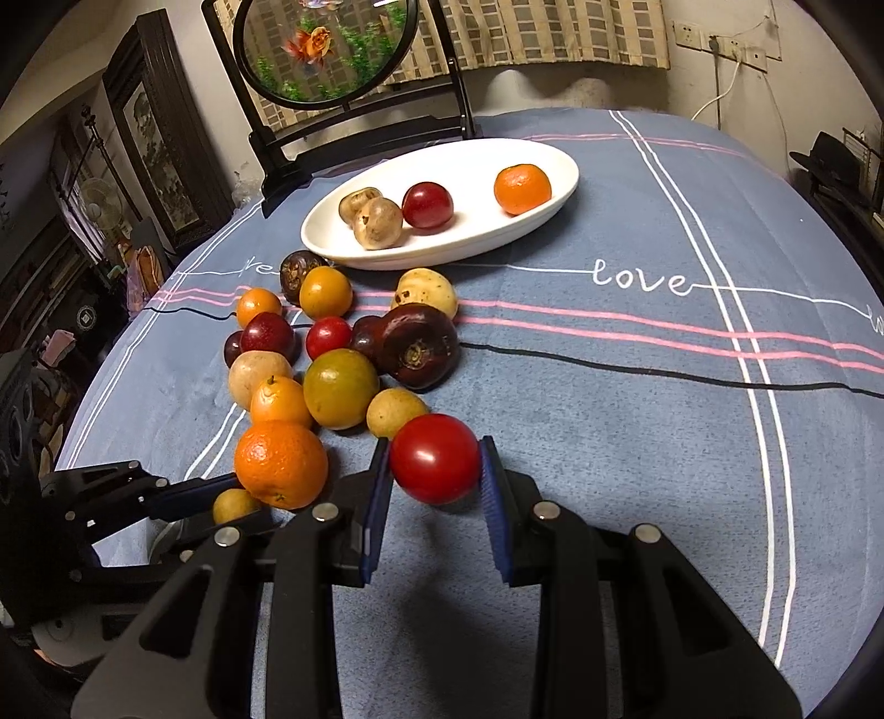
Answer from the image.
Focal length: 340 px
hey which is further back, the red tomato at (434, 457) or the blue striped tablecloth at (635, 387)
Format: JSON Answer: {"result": "blue striped tablecloth"}
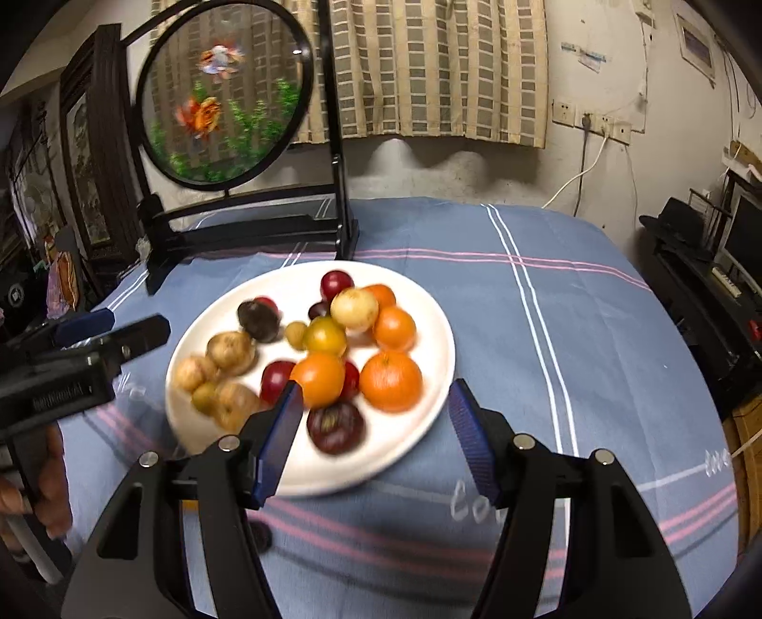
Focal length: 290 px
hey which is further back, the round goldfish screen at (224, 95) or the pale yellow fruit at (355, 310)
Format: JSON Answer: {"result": "round goldfish screen"}
